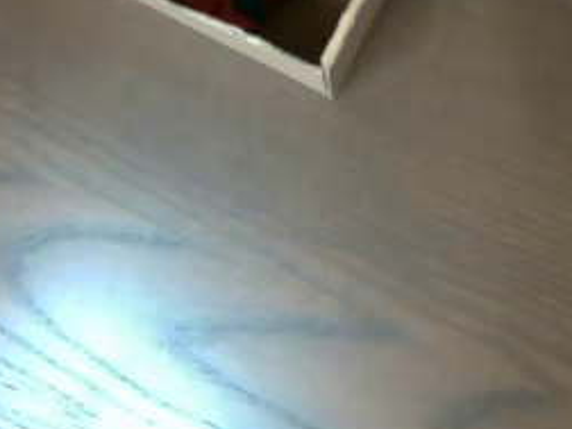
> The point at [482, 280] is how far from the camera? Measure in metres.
0.360 metres.
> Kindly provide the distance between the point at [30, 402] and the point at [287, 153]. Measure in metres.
0.180 metres.
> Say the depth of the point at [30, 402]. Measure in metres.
0.382 metres.
